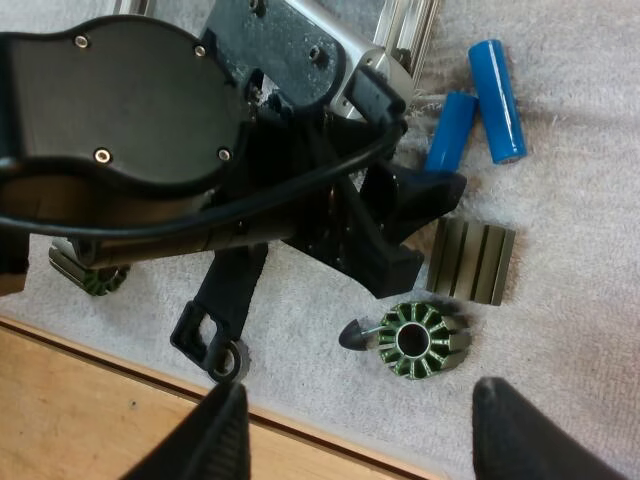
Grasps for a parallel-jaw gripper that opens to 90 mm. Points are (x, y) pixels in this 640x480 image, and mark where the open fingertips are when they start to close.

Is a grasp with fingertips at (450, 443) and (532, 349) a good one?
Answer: No

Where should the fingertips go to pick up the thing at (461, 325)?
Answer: [[392, 381], [473, 294]]

